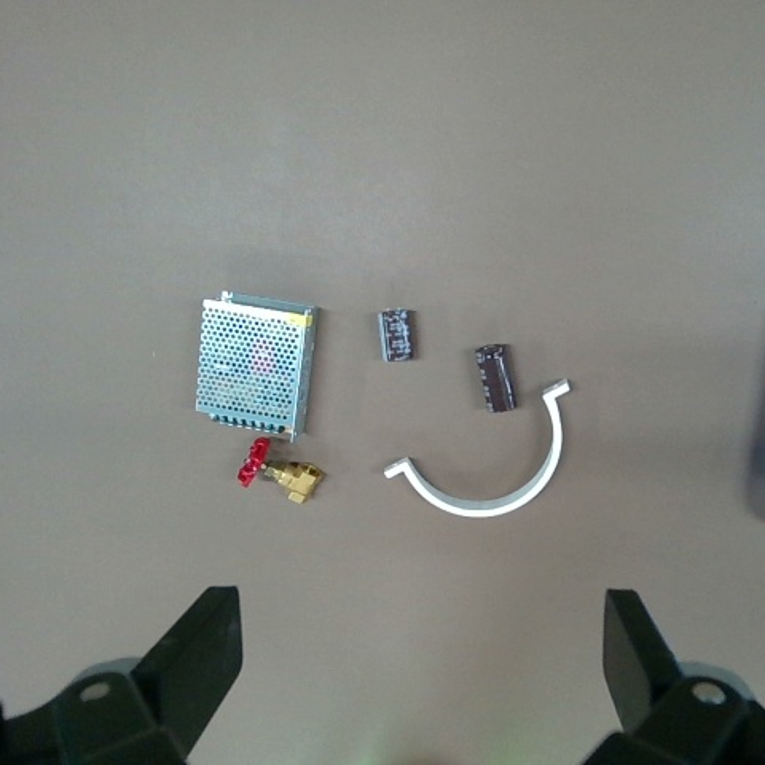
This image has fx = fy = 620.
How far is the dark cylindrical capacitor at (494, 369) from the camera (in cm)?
58.4
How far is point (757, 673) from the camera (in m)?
0.645
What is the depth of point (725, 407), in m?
0.596
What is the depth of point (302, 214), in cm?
58.9
